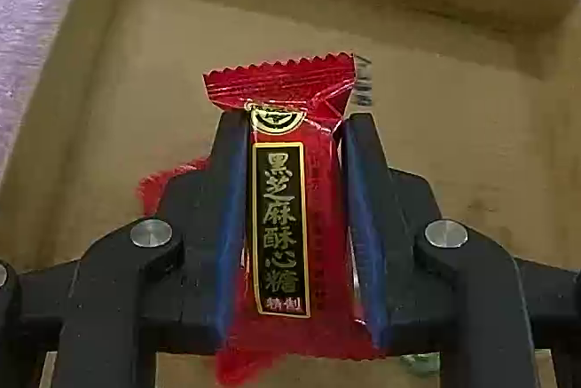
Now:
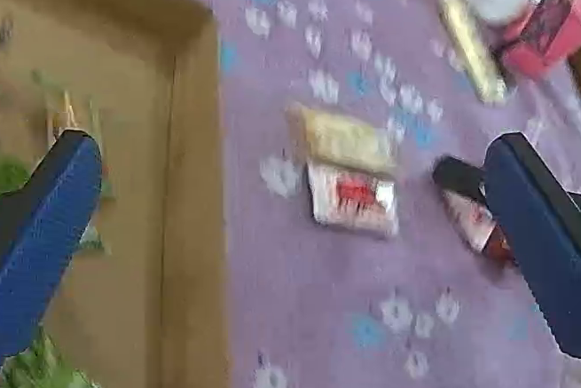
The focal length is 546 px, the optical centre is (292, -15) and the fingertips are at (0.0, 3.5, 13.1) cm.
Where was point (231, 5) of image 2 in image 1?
out of view
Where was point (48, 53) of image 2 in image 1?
[409, 90]
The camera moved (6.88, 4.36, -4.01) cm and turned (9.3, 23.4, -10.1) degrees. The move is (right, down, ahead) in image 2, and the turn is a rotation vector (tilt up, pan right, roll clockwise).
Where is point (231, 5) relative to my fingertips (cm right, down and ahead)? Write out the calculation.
Match in image 1: out of view, so can't triangulate
Depth by eye ≈ 37.2 cm
Right of the camera = (x - centre x) × depth / focal length = (231 - 292) × 37.2 / 546 = -4.2 cm
Down from the camera = (y - centre y) × depth / focal length = (5 - (-15)) × 37.2 / 546 = 1.4 cm
From the fingertips = (right, down, depth) - fingertips = (-4.2, 1.4, 37.2) - (0.0, 3.5, 13.1) = (-4.2, -2.1, 24.1) cm
Is that point where the fingertips would close? no
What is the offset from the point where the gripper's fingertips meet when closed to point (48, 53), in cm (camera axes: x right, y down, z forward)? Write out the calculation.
Match in image 1: (409, 90)
Lens distortion: large, but it has little effect on this depth
With the camera's turn undone = (409, 90) rotated by (-9.3, -23.4, 10.1) degrees = (154, 187)
Shift in y = 187 - 53 = 134 px
Pixels from centre = 187 - (-15) = 202 px
Depth = (focal length × move down - pixels from centre × move ahead) / shift = (546 × 4.36 - 202 × (-4.01)) / 134 = (2380.56 - (-810.02)) / 134 = 3190.58 / 134 = 23.8 cm
Right of the camera ≈ -11.5 cm
Down from the camera ≈ 3.2 cm
From the fingertips = (right, down, depth) - fingertips = (-11.5, 3.2, 23.8) - (0.0, 3.5, 13.1) = (-11.5, -0.3, 10.7) cm
Is that point where the fingertips would close? no
